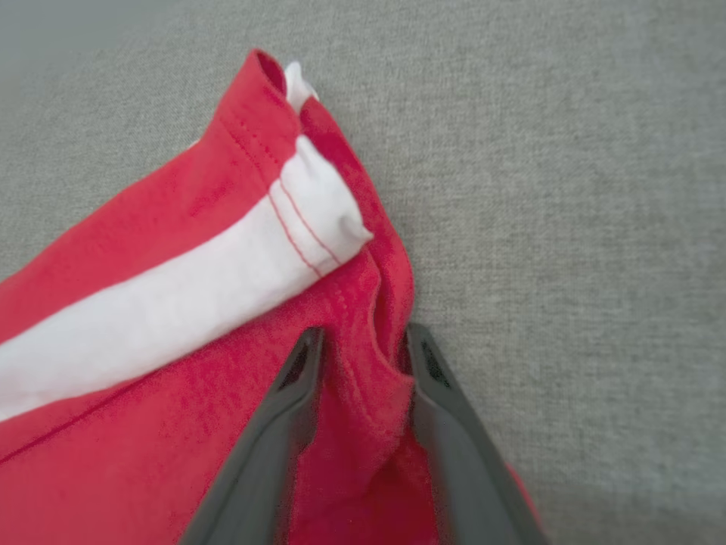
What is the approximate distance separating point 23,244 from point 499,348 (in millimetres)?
207

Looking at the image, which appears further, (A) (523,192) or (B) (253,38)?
(B) (253,38)

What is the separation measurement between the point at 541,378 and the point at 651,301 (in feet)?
0.11

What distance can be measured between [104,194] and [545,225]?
0.17 meters

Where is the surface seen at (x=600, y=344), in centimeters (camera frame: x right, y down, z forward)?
(6.0, 1.8, 9.5)

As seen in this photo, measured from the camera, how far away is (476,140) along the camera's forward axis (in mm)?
120

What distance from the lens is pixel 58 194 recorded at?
170 millimetres

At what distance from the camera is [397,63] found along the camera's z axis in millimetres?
139

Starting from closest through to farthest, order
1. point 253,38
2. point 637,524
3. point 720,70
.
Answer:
point 637,524
point 720,70
point 253,38

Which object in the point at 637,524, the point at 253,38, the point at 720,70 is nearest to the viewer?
the point at 637,524

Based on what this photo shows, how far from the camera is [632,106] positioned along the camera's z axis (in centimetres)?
11.0

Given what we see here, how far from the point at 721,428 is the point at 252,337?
117 millimetres

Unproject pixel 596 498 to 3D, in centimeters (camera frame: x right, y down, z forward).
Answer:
(5.5, 5.3, 8.6)

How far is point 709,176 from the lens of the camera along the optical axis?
99mm

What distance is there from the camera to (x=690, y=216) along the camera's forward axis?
9.7 cm

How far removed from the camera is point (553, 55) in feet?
0.40

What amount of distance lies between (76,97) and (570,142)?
0.772ft

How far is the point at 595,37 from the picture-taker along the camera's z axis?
121 mm

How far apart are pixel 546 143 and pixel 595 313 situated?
2.08 inches

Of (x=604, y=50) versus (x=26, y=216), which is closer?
(x=604, y=50)

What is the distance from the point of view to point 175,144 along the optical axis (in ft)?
0.52

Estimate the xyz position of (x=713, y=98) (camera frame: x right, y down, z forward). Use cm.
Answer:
(10.2, -5.0, 10.5)

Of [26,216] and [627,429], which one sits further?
[26,216]
